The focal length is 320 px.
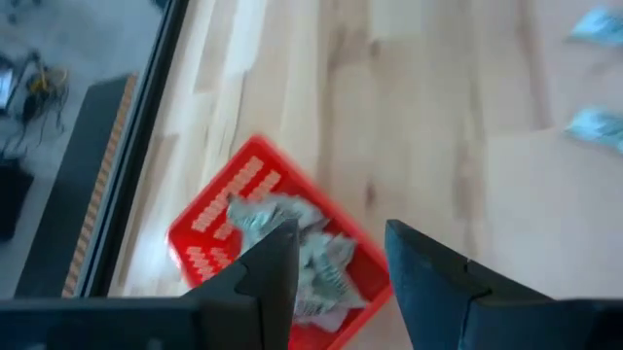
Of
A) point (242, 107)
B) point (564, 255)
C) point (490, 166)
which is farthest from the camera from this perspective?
point (242, 107)

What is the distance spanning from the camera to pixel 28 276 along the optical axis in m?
1.756

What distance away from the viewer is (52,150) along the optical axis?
6.933 ft

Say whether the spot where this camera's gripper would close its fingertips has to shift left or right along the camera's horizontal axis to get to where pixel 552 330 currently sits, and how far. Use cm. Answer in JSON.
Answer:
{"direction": "right", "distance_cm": 2.1}

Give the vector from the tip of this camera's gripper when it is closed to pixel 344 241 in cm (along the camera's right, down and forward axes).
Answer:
(1.2, 2.7, 12.1)

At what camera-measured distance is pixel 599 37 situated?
0.218 m

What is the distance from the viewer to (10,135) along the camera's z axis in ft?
7.897

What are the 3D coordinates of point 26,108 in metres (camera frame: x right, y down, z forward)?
(-2.262, -0.547, 2.454)

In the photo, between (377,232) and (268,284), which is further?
(377,232)

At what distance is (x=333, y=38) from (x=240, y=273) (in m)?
0.305

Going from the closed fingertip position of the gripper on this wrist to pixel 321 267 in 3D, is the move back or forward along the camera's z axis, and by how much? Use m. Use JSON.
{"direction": "forward", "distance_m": 0.116}

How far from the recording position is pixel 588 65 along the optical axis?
21.9cm

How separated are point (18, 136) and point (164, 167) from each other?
2872 millimetres

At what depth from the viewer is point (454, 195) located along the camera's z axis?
226 millimetres

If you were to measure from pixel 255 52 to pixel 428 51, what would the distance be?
0.192 m

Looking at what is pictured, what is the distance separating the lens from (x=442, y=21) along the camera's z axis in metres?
0.278

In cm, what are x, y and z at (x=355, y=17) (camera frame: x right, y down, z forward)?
(4.2, -16.4, 32.0)

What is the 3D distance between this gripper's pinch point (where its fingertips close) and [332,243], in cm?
12.3

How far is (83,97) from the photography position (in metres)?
2.189

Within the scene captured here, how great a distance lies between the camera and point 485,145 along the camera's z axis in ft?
0.750

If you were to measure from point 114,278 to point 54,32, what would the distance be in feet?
11.223

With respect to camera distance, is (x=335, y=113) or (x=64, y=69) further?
(x=64, y=69)

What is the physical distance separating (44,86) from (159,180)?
2927mm

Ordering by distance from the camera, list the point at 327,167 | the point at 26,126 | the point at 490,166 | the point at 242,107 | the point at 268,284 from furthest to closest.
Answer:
the point at 26,126
the point at 242,107
the point at 327,167
the point at 490,166
the point at 268,284

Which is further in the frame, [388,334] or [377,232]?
[377,232]

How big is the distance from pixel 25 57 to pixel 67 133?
107.2 cm

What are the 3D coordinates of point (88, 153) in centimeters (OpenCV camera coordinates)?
(-140.2, -15.4, 193.6)
